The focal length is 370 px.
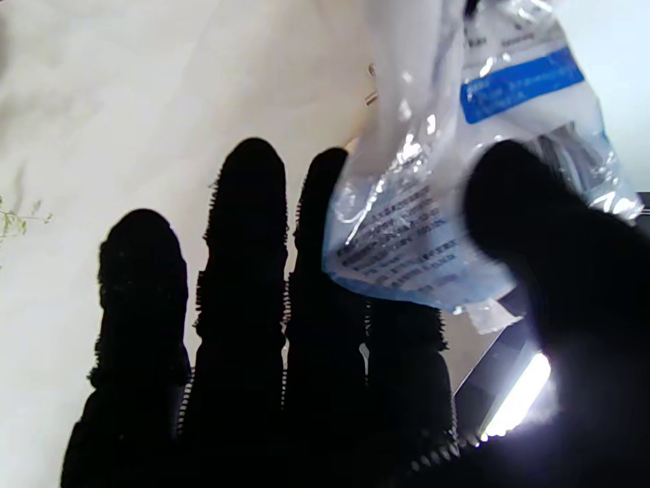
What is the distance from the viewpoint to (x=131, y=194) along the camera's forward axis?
563 millimetres

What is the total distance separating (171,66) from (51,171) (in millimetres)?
234

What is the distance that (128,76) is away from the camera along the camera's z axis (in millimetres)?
539

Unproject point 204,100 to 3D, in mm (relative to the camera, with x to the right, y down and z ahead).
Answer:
(-195, -232, 593)

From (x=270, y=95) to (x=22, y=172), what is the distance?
15.17 inches

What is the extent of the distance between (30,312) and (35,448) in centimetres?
21.1

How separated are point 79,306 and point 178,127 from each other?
31.3 centimetres

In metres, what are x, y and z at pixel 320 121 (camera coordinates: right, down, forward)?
(-0.008, -0.228, 0.689)

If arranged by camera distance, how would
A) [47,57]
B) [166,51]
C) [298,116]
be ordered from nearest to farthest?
[47,57], [166,51], [298,116]

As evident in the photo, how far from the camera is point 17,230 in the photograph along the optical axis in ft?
1.644

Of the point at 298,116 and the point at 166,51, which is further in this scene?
the point at 298,116

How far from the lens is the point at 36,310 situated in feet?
1.723

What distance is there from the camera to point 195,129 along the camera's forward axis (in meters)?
0.592

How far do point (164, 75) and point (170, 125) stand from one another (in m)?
0.075

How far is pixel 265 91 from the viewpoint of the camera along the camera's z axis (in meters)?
0.636

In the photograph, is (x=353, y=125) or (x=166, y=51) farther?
(x=353, y=125)

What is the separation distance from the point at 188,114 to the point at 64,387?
0.463 metres

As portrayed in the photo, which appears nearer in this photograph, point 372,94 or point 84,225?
point 84,225

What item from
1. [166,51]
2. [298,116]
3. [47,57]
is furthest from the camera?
[298,116]

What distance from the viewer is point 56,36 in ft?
1.599

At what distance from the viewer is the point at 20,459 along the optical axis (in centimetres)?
53.6

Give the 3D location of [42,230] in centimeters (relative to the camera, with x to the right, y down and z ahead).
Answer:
(-40.1, -1.9, 51.5)

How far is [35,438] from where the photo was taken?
0.544 m
